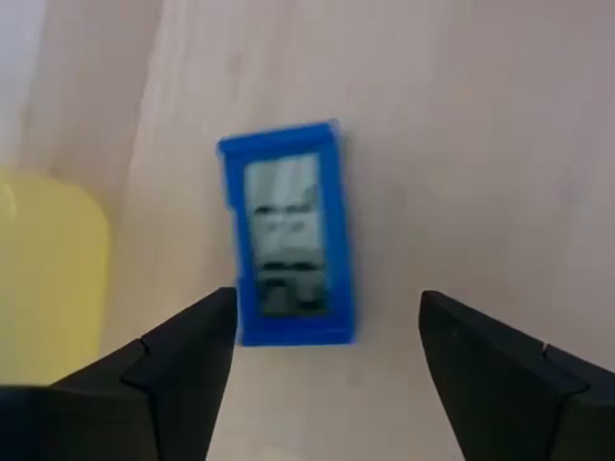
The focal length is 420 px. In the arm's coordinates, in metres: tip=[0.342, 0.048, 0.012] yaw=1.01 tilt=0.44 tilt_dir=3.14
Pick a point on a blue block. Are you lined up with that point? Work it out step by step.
Blue block: at (287, 255)
Spot straight below the gripper: (331, 302)
Error right in the picture: about -0.013 m
Error up in the picture: about 0.013 m
Picture right, in the arm's axes = (cos(yaw), sin(yaw)) = (cos(1.01), sin(1.01)) = (0.532, 0.847)
Picture up, in the arm's axes = (-sin(yaw), cos(yaw)) = (-0.847, 0.532)
Move = error right * picture right + error up * picture up = -0.013 * (0.532, 0.847) + 0.013 * (-0.847, 0.532) = (-0.018, -0.004) m
New position = tip + move = (0.342, 0.048) + (-0.018, -0.004) = (0.324, 0.044) m
Length of the move = sqrt((-0.018)^2 + (-0.004)^2) = 0.018 m
Lined up (within 0.02 m)? 0.018 < 0.02, so yes
